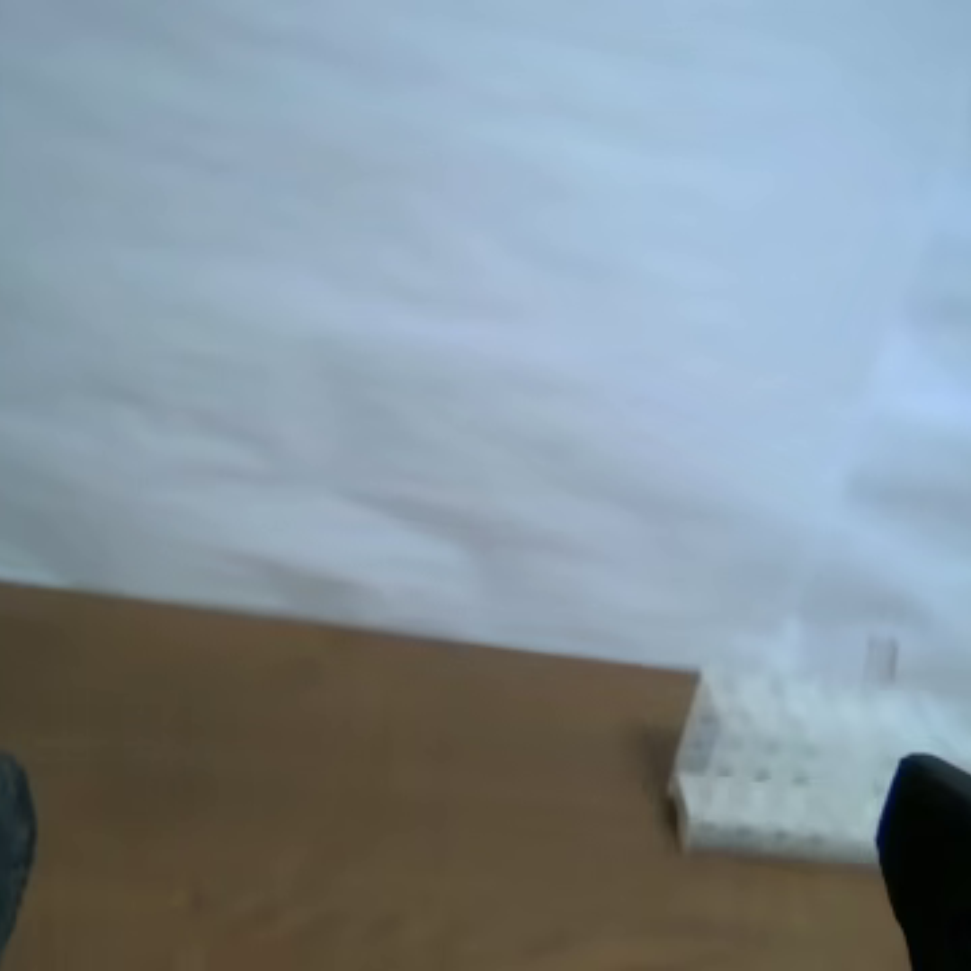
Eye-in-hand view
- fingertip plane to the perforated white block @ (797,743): 30.3 cm
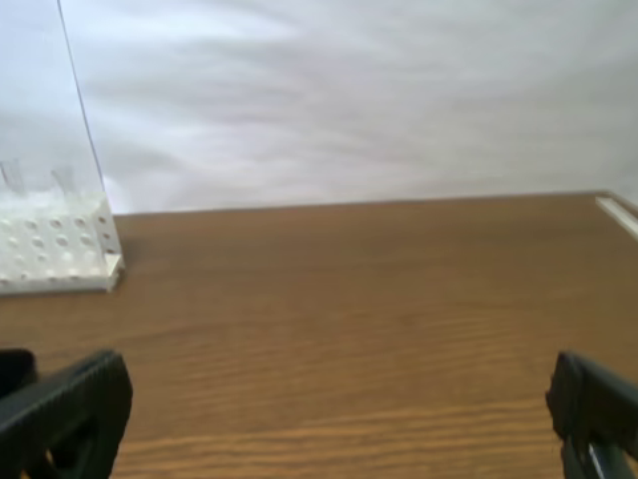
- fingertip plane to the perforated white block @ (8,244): 25.5 cm
